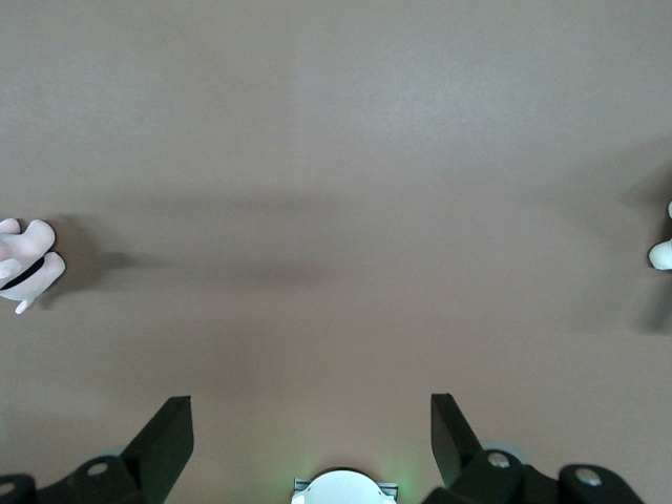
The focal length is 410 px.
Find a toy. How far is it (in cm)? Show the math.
Position in the image: (28, 268)
Edges: (32, 221), (32, 302)
Apparent size = 302 - 221 = 81 px
Actual size ~ 12.3 cm
Distance = focal length * actual size / apparent size = 410 * 12.3 / 81 = 62.3 cm
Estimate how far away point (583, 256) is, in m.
0.592
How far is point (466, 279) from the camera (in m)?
0.608
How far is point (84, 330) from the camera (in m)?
0.655
